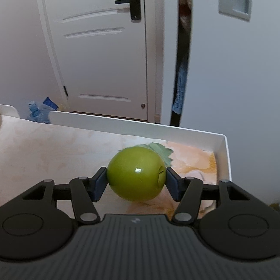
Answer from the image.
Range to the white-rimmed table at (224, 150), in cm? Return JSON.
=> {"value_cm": 16.9}
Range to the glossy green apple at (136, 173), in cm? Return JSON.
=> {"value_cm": 11.2}
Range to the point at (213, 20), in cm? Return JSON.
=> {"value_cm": 14.3}
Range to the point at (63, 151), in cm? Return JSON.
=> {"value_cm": 21.6}
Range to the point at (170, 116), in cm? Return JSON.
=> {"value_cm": 27.7}
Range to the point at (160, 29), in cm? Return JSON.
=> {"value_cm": 77.4}
